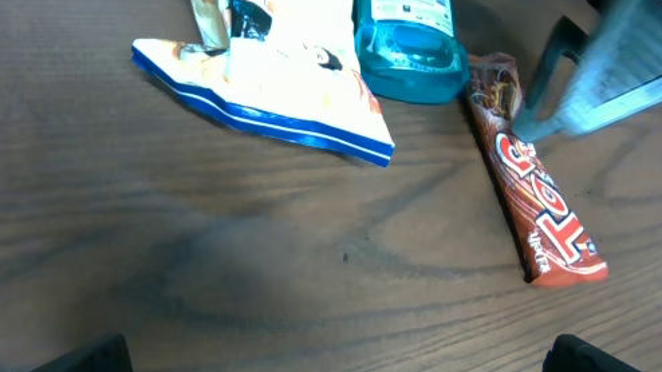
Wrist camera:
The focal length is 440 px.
Q1. What distance is pixel (414,220) from the camera at? No need to be exact. Answer in a sentence.
A1. The camera sees pixel (414,220) at a depth of 10 in.

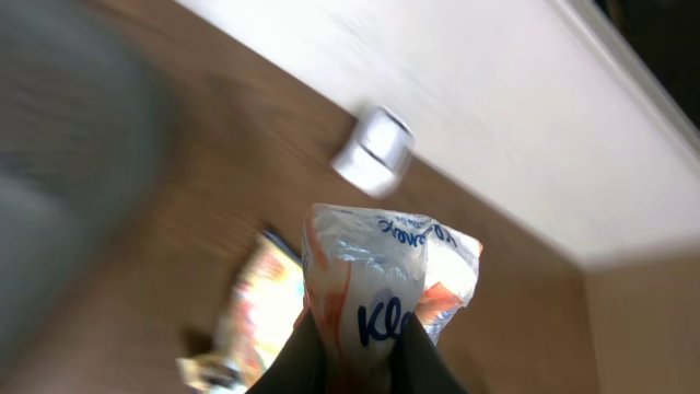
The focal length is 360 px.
Q2. What distance is pixel (63,369) from the camera at? No need to be exact. Answer in a sentence.
A2. The camera sees pixel (63,369) at a depth of 14 in.

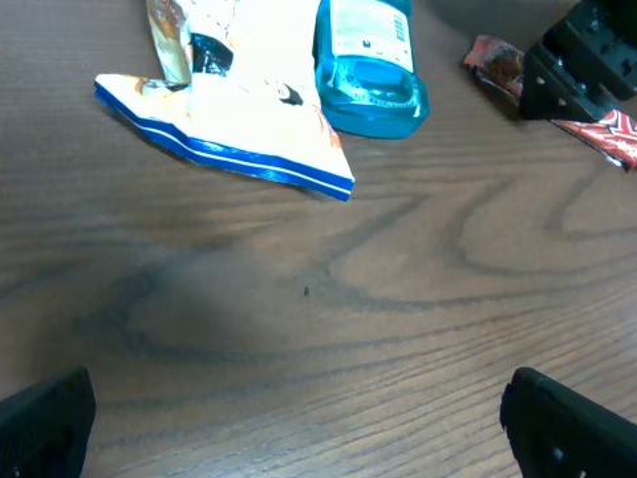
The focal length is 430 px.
Q3. What distance is pixel (351,381) from the camera at? No need to be exact. Answer in a sentence.
A3. The camera sees pixel (351,381) at a depth of 9 in.

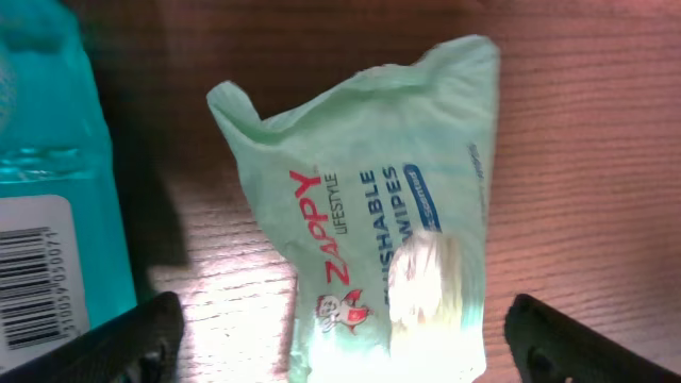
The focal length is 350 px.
Q4. What distance is pixel (515,82) from the camera at? No need to be exact. Answer in a sentence.
A4. The camera sees pixel (515,82) at a depth of 5 in.

